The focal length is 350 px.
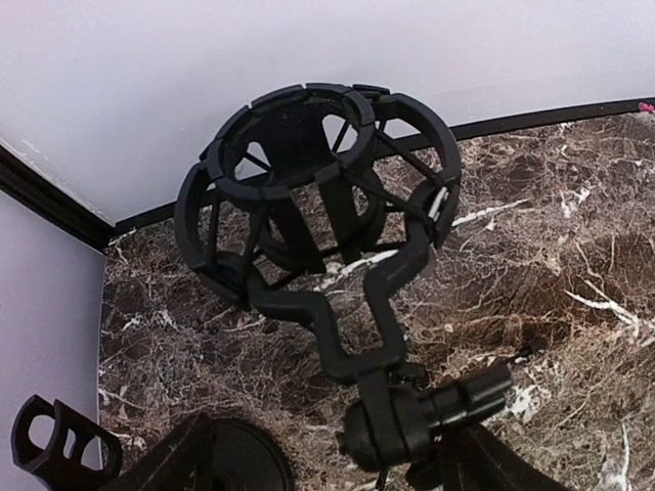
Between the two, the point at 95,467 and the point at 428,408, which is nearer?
the point at 428,408

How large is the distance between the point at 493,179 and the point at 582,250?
0.340ft

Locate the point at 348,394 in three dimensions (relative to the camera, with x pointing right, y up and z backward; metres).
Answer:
(0.022, -0.111, -0.250)

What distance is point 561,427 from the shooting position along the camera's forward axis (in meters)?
0.194

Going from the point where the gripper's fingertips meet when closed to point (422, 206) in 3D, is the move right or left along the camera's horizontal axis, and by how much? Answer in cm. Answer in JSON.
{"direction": "right", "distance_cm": 2.6}

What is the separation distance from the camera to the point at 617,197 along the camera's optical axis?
0.813 feet

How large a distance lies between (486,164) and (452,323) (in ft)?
0.504

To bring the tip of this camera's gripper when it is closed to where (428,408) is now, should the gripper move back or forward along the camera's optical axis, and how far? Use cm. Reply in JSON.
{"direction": "back", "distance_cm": 3.0}

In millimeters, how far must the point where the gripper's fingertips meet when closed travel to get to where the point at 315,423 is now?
173

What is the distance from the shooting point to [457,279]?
0.263m

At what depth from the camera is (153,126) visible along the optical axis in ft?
0.960

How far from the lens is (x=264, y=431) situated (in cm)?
25.2

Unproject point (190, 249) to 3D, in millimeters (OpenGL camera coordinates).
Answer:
(-41, -1, -106)

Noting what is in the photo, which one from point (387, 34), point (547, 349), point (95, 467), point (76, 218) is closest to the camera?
point (547, 349)

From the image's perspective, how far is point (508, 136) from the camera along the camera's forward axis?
0.996ft

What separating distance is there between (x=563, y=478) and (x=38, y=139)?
1.815ft

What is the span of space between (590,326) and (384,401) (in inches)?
10.04

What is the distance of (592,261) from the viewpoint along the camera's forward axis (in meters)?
0.235

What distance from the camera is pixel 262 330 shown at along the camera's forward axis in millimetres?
288

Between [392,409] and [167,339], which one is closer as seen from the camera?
[392,409]

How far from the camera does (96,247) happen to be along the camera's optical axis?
1.352ft

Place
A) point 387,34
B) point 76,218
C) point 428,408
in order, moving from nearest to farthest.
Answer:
point 428,408 < point 387,34 < point 76,218

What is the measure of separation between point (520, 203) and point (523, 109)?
0.420ft

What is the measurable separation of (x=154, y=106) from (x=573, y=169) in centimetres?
39.5

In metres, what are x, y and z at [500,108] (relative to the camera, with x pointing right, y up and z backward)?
(0.192, 0.146, -0.318)

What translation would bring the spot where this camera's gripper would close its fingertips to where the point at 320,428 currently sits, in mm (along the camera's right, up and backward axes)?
(-1, -84, -151)

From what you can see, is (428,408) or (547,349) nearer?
(428,408)
